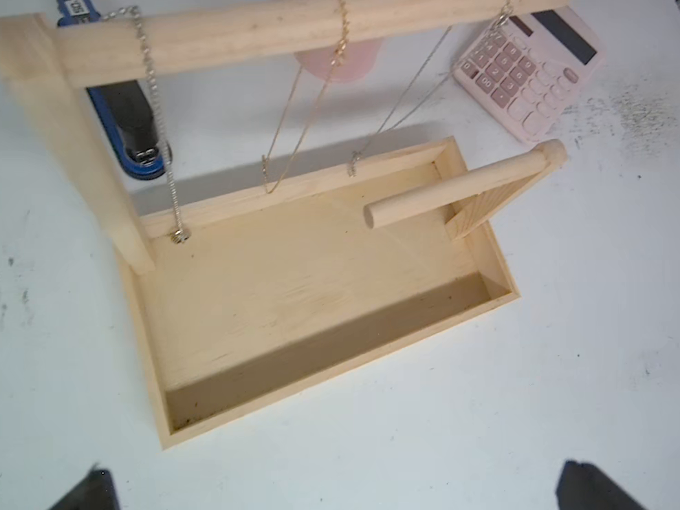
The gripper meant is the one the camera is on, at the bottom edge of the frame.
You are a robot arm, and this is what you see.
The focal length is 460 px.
Question: In the approach direction, what's the distance between the fingertips and the stand at (301, 285)?
A: 26.5 centimetres B: 7.2 centimetres C: 51.0 centimetres D: 13.8 centimetres
Answer: A

Question: How far to the left or right of where the gripper is pointing is the stand at (301, 285)?
A: right by 3.7 centimetres B: left by 3.7 centimetres
Answer: B

